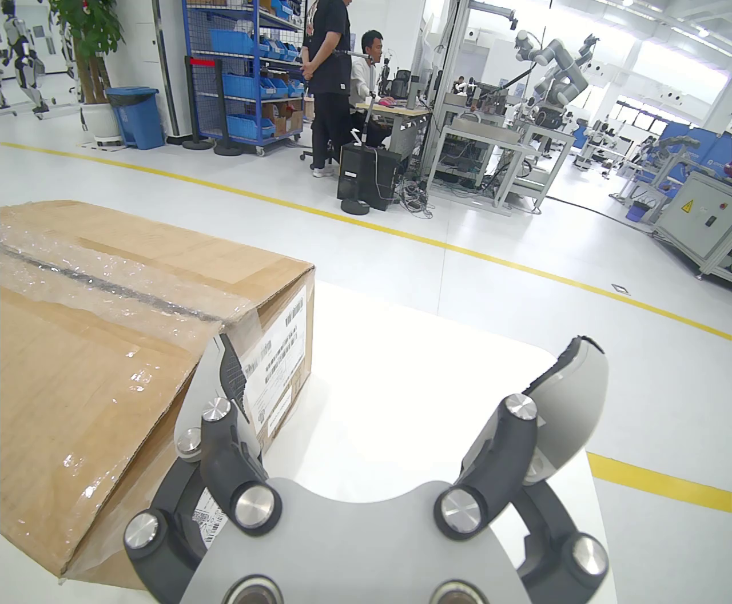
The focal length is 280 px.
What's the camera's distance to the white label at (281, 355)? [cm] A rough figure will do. 24 cm.
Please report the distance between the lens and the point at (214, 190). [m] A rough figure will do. 2.23 m.
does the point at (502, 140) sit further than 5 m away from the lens No.
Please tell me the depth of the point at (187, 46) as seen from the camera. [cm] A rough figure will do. 252 cm.
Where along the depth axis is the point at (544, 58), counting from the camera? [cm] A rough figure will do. 249 cm.
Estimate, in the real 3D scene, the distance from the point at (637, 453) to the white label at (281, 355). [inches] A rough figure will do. 59 in.
